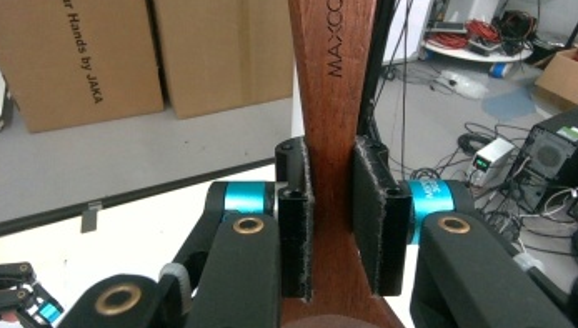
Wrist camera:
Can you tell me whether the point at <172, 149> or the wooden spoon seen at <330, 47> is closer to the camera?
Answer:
The wooden spoon seen at <330, 47>.
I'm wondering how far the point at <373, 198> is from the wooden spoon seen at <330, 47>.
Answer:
Around 4 cm, point to point.
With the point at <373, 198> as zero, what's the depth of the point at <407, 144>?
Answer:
173 cm behind.
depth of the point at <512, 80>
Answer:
Estimated at 239 cm.
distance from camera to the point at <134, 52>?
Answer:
Depth: 166 cm.
